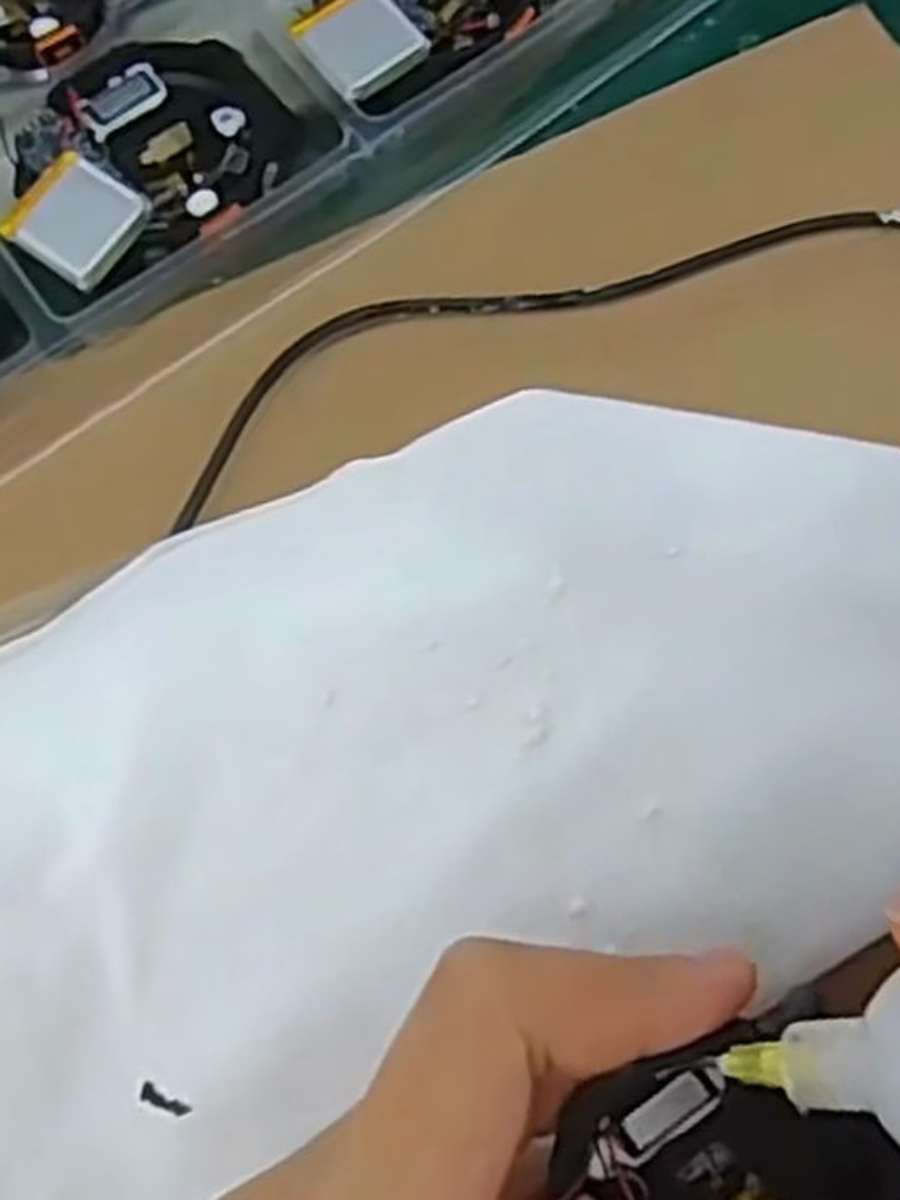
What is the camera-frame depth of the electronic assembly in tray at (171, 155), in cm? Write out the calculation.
Opposite edges: (5, 241), (266, 83)
Physical size parallel to the image plane ≈ 6.2 cm
Apparent size = sqrt((266 - 5)^2 + (241 - 83)^2) = 305 px
Focal length ≈ 1260 px
Distance = focal length * physical size / apparent size = 1260 * 6.2 / 305 = 25.6 cm
